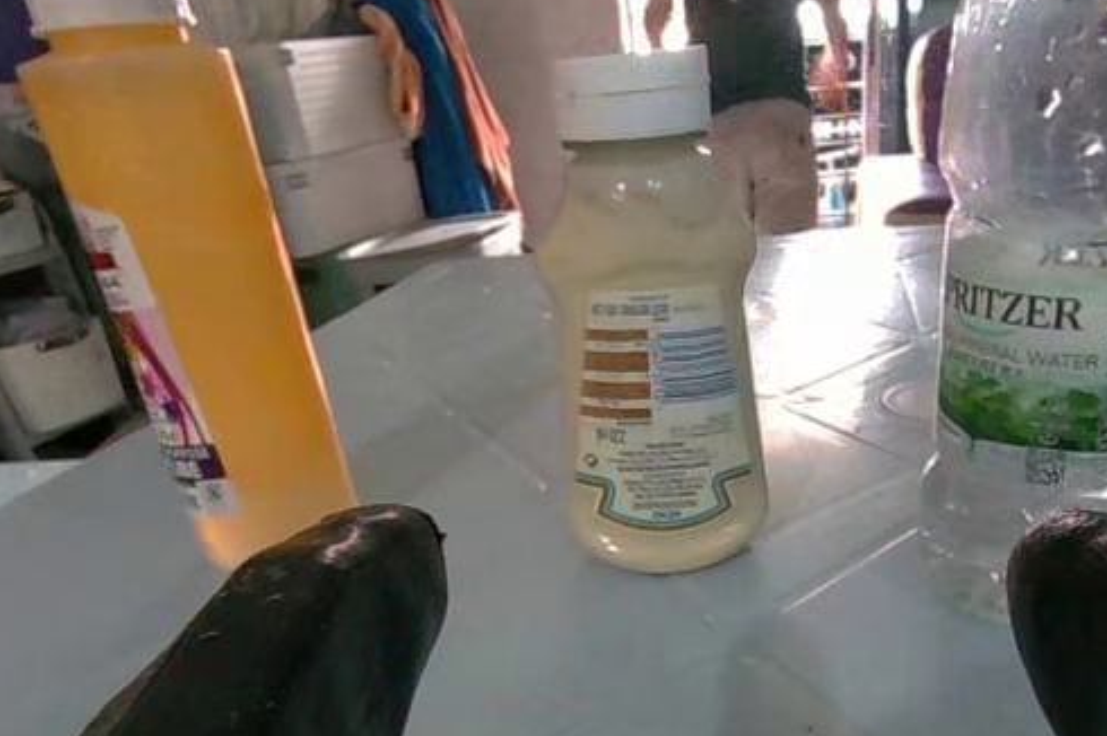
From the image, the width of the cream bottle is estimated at 5.0 centimeters.
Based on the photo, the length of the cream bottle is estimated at 13.7 centimeters.
